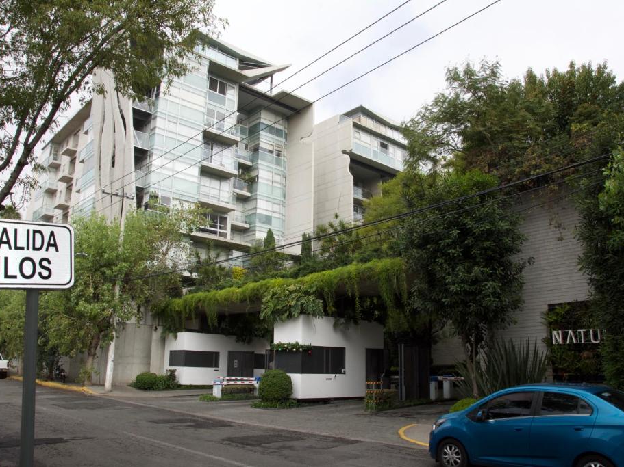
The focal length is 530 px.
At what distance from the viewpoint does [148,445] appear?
11.1 metres

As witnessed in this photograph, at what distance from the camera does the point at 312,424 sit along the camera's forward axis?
51.4 feet

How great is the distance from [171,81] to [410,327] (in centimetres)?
1441

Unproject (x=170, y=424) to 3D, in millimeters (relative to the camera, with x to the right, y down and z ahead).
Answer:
(-3995, 5410, 14998)

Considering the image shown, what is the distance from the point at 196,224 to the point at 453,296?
1992 centimetres

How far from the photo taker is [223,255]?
43.4 meters

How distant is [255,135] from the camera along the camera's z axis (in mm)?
48559

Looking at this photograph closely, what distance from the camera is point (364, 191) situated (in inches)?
2190

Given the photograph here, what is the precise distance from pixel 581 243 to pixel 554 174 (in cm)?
239

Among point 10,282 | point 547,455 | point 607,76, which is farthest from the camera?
point 607,76

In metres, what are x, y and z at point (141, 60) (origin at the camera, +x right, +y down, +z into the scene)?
(-3.38, -3.44, 10.51)

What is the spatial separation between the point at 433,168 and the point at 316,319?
7884mm

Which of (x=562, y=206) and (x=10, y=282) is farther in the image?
(x=562, y=206)

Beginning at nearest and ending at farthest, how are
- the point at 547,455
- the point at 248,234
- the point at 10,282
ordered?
the point at 10,282
the point at 547,455
the point at 248,234

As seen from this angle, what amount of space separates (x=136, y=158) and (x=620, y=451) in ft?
126

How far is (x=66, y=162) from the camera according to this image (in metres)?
52.9

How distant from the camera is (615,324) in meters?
12.7

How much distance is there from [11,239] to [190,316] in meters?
27.8

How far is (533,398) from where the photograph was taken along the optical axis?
8.47 metres

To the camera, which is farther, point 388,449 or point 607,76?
point 607,76

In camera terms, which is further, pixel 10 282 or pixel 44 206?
pixel 44 206

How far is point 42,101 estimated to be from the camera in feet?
31.5

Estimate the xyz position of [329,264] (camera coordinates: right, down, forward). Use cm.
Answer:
(76, 141, 2364)
